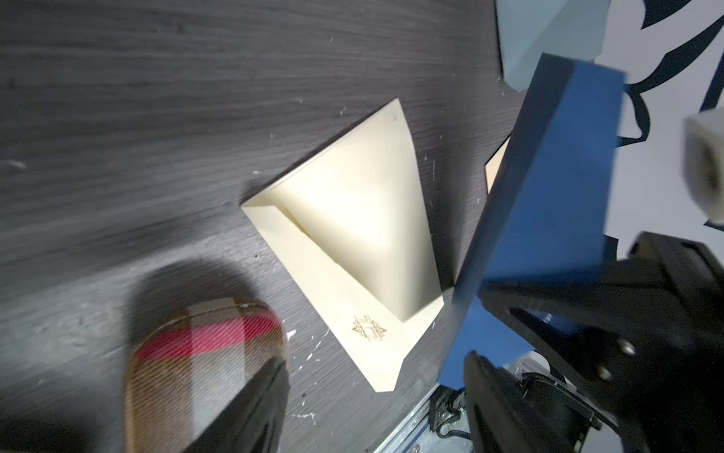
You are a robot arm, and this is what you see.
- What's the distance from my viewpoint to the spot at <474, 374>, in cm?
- 8.9 centimetres
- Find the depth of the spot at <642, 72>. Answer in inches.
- 15.4 inches
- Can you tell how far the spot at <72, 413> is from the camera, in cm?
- 10.9 centimetres
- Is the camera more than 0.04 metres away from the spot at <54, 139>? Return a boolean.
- true
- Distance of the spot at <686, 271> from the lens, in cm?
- 12.1 centimetres
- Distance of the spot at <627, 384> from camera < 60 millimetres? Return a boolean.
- false
